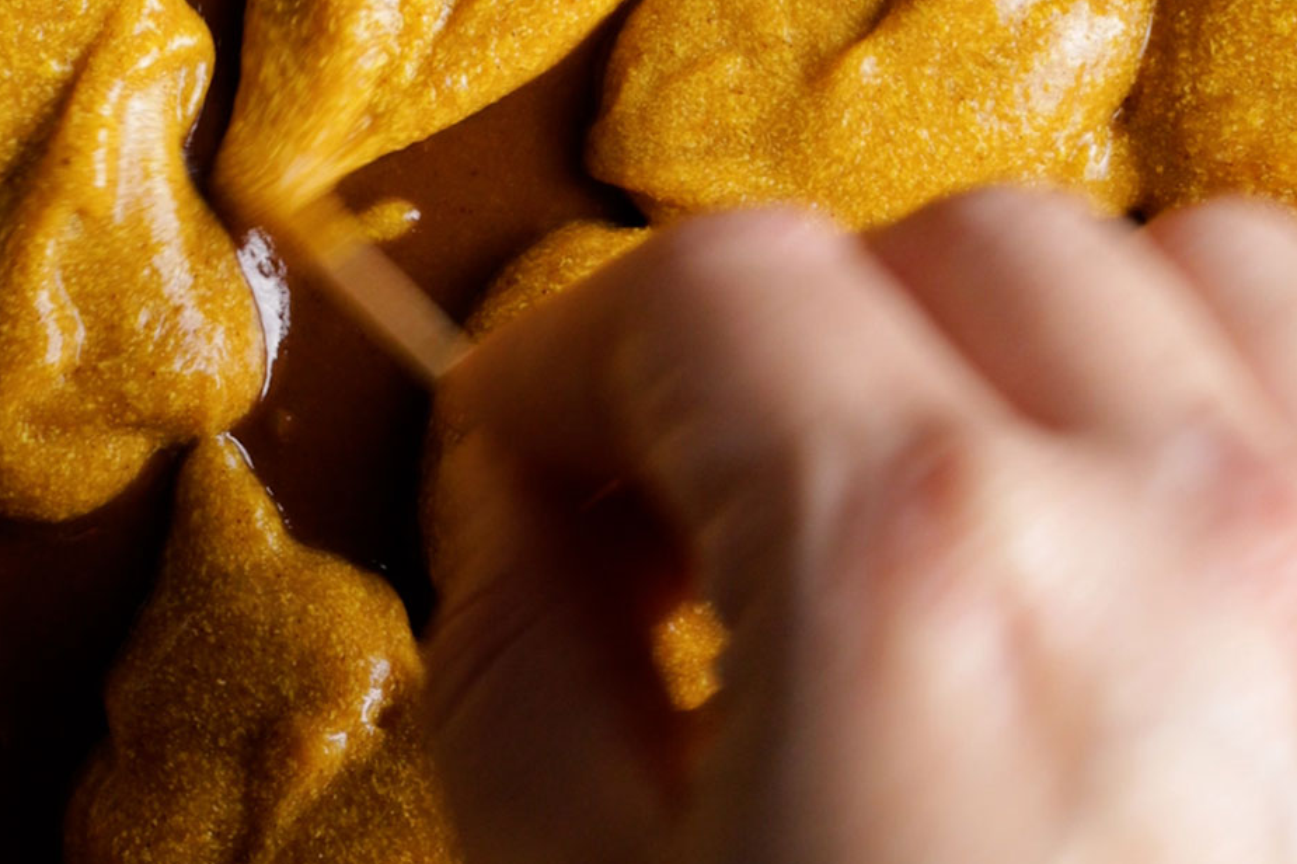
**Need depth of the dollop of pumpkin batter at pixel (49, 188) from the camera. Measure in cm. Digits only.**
31.3

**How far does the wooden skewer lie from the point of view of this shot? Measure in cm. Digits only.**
31.4

